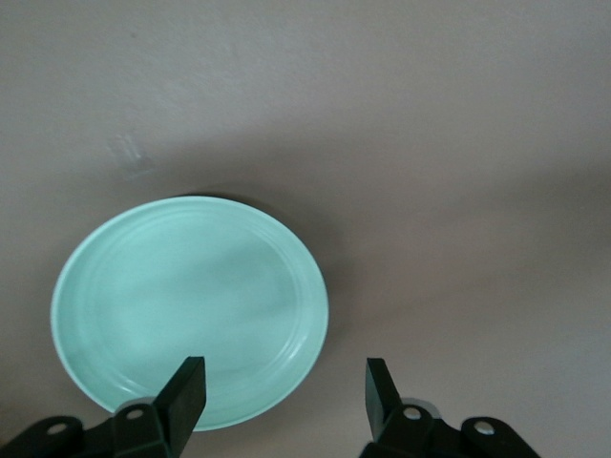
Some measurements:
- camera to point (227, 64) distance pls
[inches] Use a full sentence.
- Relative to the camera, point (227, 64) sits at a depth of 10.0 inches.
- Point (147, 97) and point (258, 381): which is further from the camera? Use a full sentence.
- Given point (147, 97) and point (258, 381), the farther one from the lens is point (258, 381).
- does point (520, 278) sit closer to the lens than point (223, 299) does
- no
